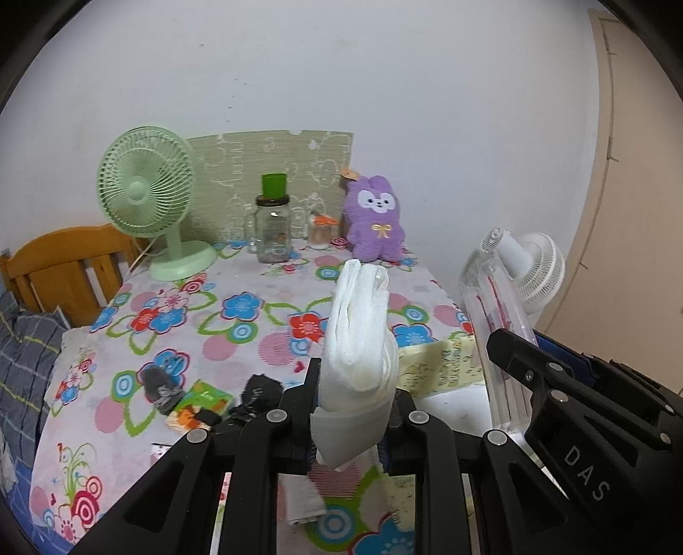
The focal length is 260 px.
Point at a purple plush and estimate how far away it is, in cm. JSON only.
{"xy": [375, 234], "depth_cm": 56.2}
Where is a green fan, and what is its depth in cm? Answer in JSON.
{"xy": [145, 174], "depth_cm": 30.6}
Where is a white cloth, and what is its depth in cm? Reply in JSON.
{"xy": [359, 369], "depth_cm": 7.0}
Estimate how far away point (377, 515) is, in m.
0.18
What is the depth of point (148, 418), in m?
0.23
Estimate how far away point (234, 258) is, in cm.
56.2
